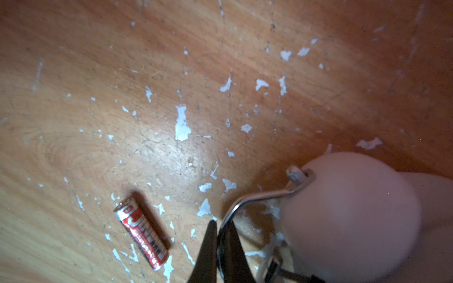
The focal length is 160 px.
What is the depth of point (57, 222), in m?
0.125
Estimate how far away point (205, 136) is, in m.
0.093
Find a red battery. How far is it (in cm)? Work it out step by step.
Position in the image: (128, 211)
Endpoints: (121, 201), (162, 265)
Span in pixels = sqrt((162 - 121)**2 + (265 - 201)**2) = 76 px
True span ~ 4.9 cm
Depth = focal length * true span / span in pixels = 160 * 4.9 / 76 = 10.3 cm
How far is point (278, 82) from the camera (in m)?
0.082
